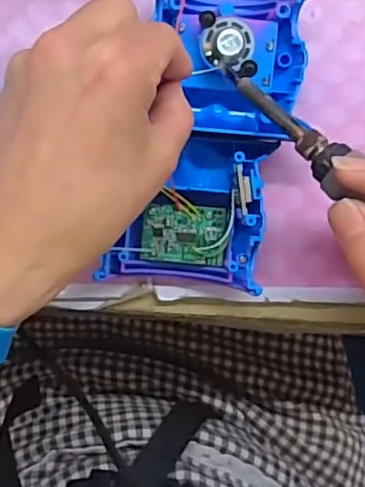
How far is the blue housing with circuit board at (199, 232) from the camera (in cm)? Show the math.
Edge pixels: (94, 273), (261, 291)
Physical span ~ 8.9 cm
Span in the image = sqrt((261 - 94)**2 + (291 - 273)**2) = 168 px
Focal length ~ 560 px
Distance = focal length * physical span / span in the image = 560 * 8.9 / 168 = 29.7 cm
